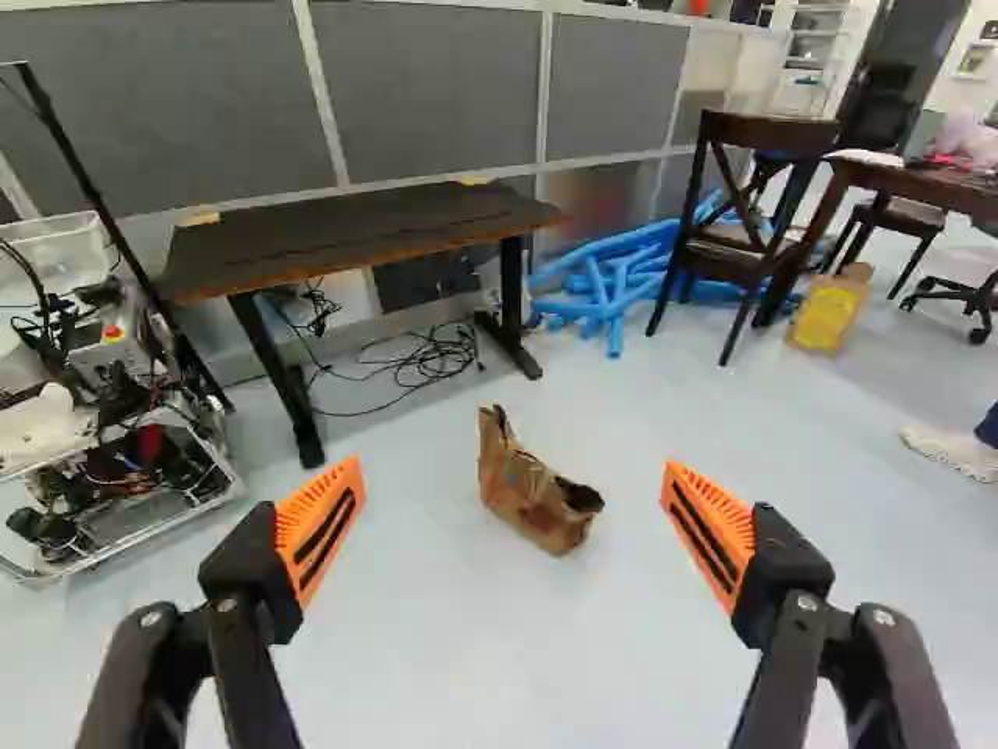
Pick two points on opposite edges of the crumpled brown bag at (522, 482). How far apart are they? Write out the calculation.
Physical size: about 37.4 cm
Edges: (478, 444), (585, 537)
Size in pixels = sqrt((585 - 478)^2 + (537 - 444)^2) = 142 px
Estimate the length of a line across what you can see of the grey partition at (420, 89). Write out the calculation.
Physical size: about 80.7 cm
Edges: (329, 93), (538, 84)
Size in pixels = sqrt((538 - 329)^2 + (93 - 84)^2) = 209 px
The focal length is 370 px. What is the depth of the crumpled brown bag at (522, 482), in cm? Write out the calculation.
Distance = focal length * physical size / size in pixels = 370 * 37.4 / 142 = 97.5 cm
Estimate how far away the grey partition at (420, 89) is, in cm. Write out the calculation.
Distance = focal length * physical size / size in pixels = 370 * 80.7 / 209 = 142.9 cm
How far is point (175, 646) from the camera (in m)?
0.10
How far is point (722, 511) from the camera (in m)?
0.14
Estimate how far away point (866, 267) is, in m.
1.79
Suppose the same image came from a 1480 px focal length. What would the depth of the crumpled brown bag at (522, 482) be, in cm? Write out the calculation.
Distance = focal length * physical size / size in pixels = 1480 * 37.4 / 142 = 389.8 cm
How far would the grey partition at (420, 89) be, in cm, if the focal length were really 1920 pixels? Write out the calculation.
Distance = focal length * physical size / size in pixels = 1920 * 80.7 / 209 = 741.4 cm
